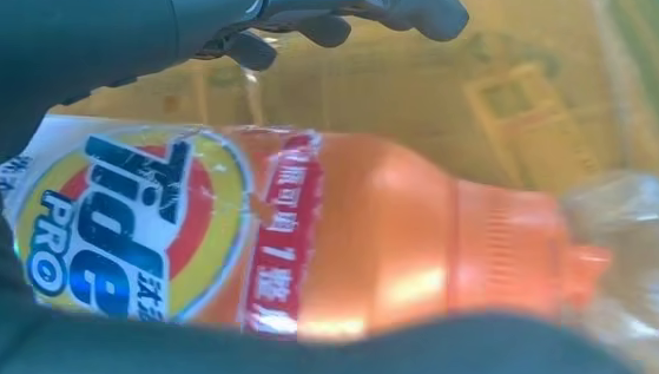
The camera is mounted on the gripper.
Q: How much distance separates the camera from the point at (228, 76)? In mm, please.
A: 248
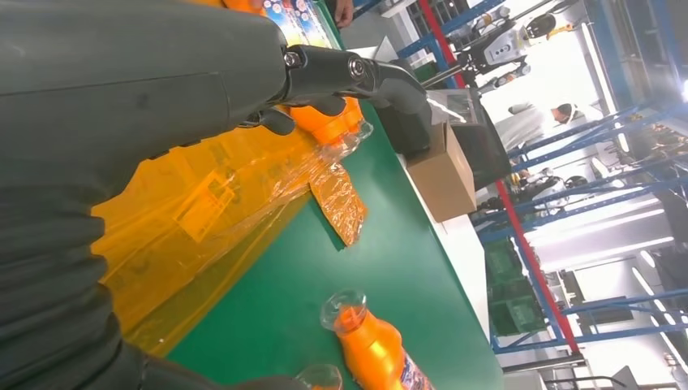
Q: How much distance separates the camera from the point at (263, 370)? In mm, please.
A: 332
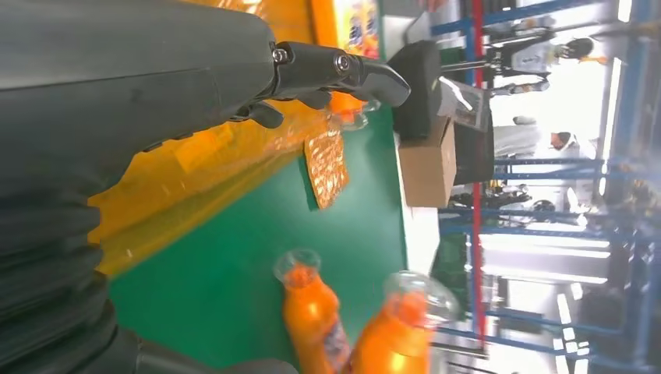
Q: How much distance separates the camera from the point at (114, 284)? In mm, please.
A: 259
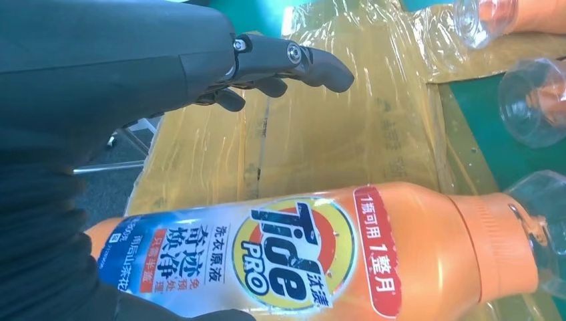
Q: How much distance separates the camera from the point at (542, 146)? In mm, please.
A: 220
